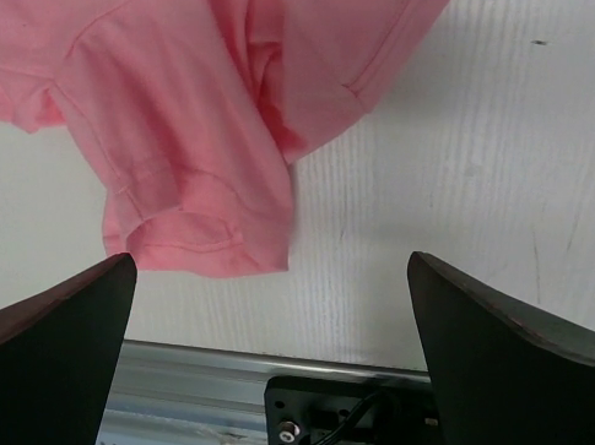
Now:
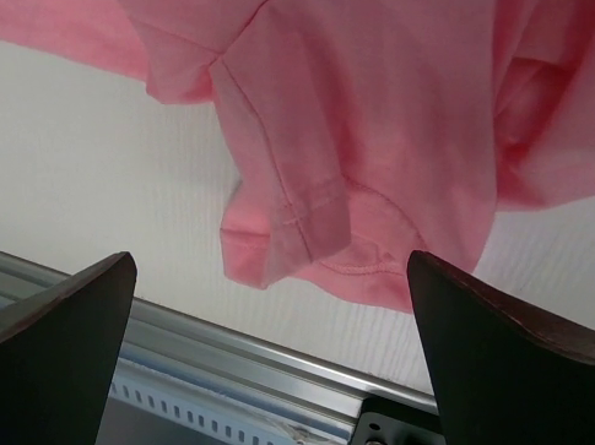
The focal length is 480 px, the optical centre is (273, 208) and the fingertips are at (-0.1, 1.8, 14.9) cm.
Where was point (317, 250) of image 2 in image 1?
[146, 211]
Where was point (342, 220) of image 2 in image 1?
[166, 188]
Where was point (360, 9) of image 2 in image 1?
[143, 31]
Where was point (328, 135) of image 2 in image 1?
[147, 128]
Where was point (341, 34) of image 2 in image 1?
[136, 52]
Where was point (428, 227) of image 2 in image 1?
[238, 185]
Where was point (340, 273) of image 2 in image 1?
[202, 253]
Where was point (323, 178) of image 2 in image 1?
[143, 156]
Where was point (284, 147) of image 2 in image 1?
[107, 137]
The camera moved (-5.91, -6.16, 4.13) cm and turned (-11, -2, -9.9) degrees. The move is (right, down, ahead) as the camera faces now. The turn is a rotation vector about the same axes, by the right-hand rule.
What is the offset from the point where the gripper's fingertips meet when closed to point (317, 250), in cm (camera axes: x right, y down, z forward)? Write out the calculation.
In image 1: (146, 211)
Lens distortion: small
Corrected for the turn = (146, 211) rotated by (11, 2, 9.9) degrees = (171, 98)
Disparity in y = 98 - 250 = -152 px
Pixels from centre = 98 - 208 = -110 px
Depth = (focal length · move down - pixels from centre · move ahead) / disparity = (480 · (-6.16) - (-110) · 4.13) / (-152) = (-2956.8 - (-454.3)) / (-152) = -2502.5 / (-152) = 16.5 cm
Right of the camera = (x - centre x) · depth / focal length = (317 - 273) · 16.5 / 480 = 1.5 cm
Down from the camera = (y - centre y) · depth / focal length = (250 - 208) · 16.5 / 480 = 1.4 cm
Offset = (right, down, depth) - fingertips = (1.5, 1.4, 16.5) - (-0.1, 1.8, 14.9) = (1.6, -0.4, 1.6) cm
Would the fingertips close on that exact spot? maybe
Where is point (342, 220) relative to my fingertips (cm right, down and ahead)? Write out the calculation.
In image 1: (166, 188)
Lens distortion: small
Corrected for the turn = (166, 188) rotated by (11, 2, 9.9) degrees = (194, 77)
Disparity in x = 194 - 342 = -148 px
Pixels from centre = 194 - 273 = -79 px
Depth = (focal length · move right - pixels from centre · move ahead) / disparity = (480 · (-5.91) - (-79) · 4.13) / (-148) = (-2836.8 - (-326.27)) / (-148) = -2510.53 / (-148) = 17.0 cm
Right of the camera = (x - centre x) · depth / focal length = (342 - 273) · 17.0 / 480 = 2.4 cm
Down from the camera = (y - centre y) · depth / focal length = (220 - 208) · 17.0 / 480 = 0.4 cm
Offset = (right, down, depth) - fingertips = (2.4, 0.4, 17.0) - (-0.1, 1.8, 14.9) = (2.5, -1.4, 2.1) cm
Would the fingertips close on that exact spot? no
